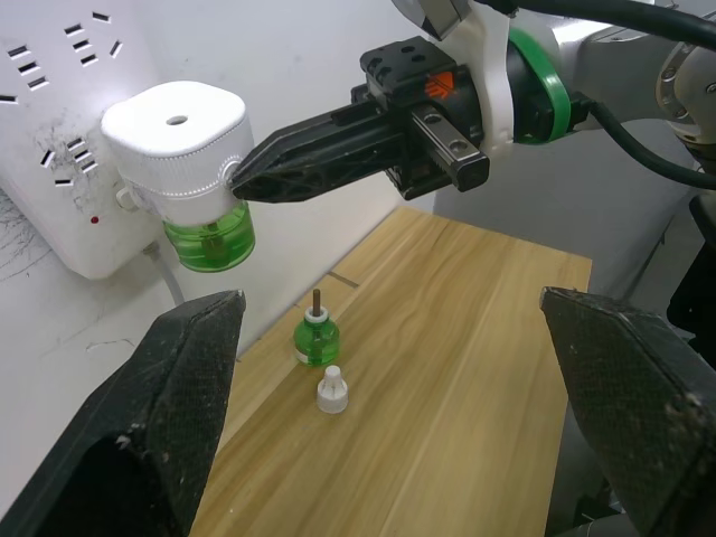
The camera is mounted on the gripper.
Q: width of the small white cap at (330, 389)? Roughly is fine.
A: Approximately 27 millimeters.
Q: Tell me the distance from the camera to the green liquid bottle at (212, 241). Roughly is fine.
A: The green liquid bottle at (212, 241) sits about 214 millimeters away.
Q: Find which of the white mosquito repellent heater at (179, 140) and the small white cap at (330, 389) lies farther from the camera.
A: My answer is the small white cap.
